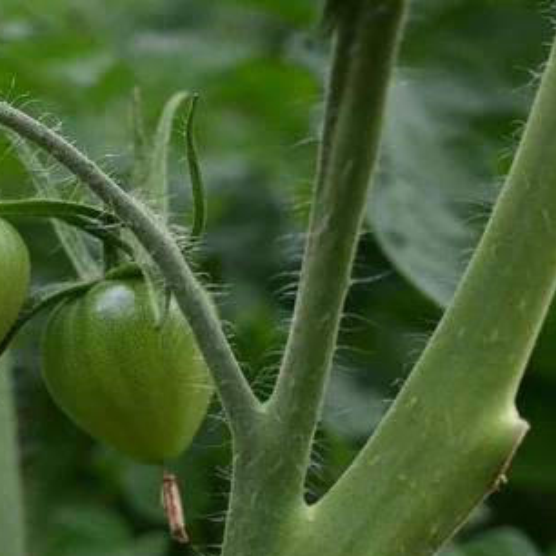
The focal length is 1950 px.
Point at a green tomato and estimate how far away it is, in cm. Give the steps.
Location: (126, 371)
Endpoints: (68, 300), (186, 447)
Size in the image = √((186 − 68)² + (447 − 300)²) = 189 px
Real size ≈ 3.3 cm
Distance = focal length × real size / size in the image = 1950 × 3.3 / 189 = 34.0 cm
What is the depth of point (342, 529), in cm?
31.3
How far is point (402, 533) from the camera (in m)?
0.310
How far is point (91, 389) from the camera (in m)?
0.337
